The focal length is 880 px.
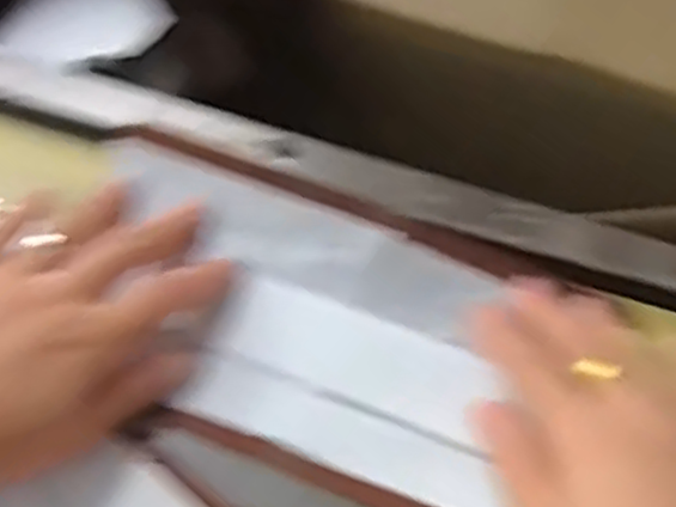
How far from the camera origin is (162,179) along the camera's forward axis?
0.37 meters

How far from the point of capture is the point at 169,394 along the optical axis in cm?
33.1

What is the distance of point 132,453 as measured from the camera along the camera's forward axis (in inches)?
12.56

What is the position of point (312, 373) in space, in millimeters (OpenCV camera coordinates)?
(-10, 47, 344)

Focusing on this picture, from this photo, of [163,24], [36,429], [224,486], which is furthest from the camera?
[163,24]

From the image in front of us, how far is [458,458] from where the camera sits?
0.33m

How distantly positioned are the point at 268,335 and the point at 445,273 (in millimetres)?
76

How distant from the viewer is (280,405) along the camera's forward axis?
33.9cm

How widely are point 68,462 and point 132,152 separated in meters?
0.14

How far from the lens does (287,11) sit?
23.03 inches

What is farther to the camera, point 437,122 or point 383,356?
point 437,122

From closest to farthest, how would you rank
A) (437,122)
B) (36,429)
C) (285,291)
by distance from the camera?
(36,429)
(285,291)
(437,122)

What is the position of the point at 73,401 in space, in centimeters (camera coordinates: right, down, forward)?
(-9.1, 5.1, 29.9)

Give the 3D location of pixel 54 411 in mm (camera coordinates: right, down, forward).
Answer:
(-96, 54, 293)

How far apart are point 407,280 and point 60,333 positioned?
0.14m

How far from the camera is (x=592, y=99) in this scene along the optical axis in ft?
2.02

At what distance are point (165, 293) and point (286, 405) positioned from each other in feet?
0.21

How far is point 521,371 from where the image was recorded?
334 millimetres

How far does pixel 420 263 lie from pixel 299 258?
4.9cm

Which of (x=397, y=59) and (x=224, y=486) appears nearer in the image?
(x=224, y=486)

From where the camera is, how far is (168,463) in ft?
1.06

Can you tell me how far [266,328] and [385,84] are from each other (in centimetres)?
30.7

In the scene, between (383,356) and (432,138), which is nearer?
(383,356)
